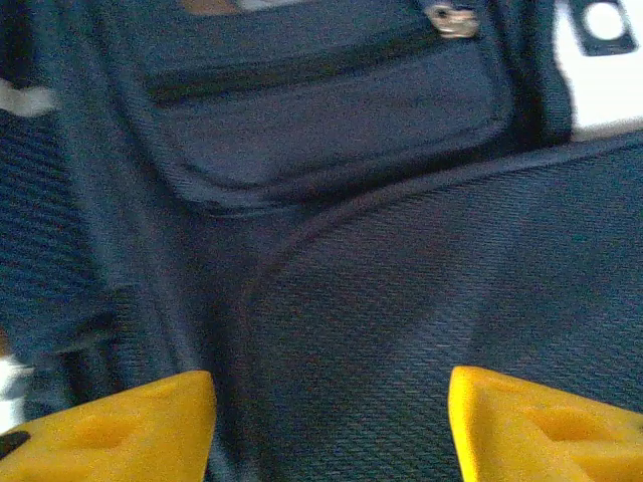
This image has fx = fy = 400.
what is distance of the point at x=585, y=431 to the camera
A: 99 mm
B: 47 mm
C: 68 mm
Answer:
C
How far from the point at x=465, y=403 is the point at x=613, y=415?
A: 4 mm
B: 26 mm
C: 7 mm
D: 14 mm
Answer:
B
Tell me the distance from the viewpoint to the point at x=454, y=376.
A: 90 mm
B: 58 mm
Answer:
A
From where this photo was taken, how far away is the point at x=19, y=323?
A: 52 mm
B: 113 mm
Answer:
B
Along the viewing direction, how far away is the point at x=102, y=402?
A: 38 mm
B: 75 mm
Answer:
B
